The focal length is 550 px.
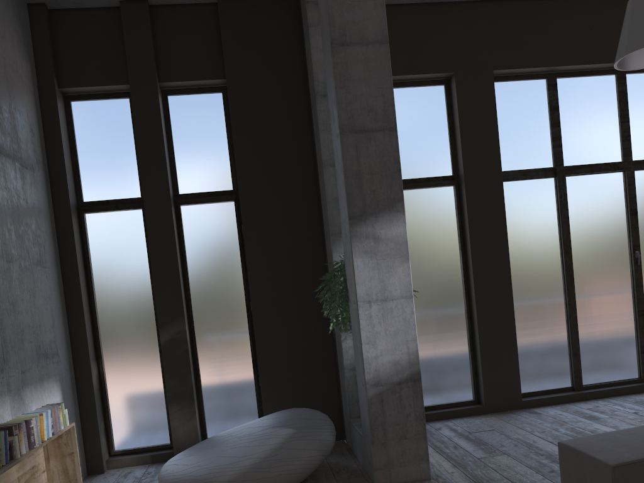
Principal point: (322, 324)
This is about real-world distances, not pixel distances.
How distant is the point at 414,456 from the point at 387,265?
1.68 m

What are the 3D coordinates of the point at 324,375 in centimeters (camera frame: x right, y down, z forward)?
(3, 59, 641)

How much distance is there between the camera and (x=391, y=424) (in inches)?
189

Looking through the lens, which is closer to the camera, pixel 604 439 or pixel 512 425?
pixel 604 439

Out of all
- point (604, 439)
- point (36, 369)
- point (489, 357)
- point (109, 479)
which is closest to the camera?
point (604, 439)

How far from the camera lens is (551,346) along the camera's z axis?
7296 millimetres

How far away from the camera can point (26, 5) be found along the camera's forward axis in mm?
5831

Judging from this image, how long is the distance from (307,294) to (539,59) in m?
4.19

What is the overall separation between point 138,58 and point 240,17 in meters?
1.22

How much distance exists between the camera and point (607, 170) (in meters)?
7.23

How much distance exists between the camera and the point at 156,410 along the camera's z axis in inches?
256

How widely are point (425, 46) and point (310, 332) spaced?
3773 mm

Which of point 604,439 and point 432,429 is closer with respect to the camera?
point 604,439

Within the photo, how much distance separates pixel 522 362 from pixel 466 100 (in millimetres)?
3411

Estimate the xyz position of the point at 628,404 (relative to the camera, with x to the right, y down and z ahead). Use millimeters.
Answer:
(3736, 976, 6720)

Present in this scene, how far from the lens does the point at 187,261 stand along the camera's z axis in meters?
6.49

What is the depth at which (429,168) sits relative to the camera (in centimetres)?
700

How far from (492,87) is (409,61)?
1.10 metres

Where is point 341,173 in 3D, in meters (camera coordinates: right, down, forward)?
(0.17, -1.31, 4.78)

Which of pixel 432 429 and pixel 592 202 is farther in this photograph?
pixel 592 202

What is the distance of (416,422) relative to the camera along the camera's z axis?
4.82m

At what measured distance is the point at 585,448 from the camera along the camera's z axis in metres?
3.92

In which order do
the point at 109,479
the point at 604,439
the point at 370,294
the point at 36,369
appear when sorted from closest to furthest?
the point at 604,439 < the point at 370,294 < the point at 36,369 < the point at 109,479
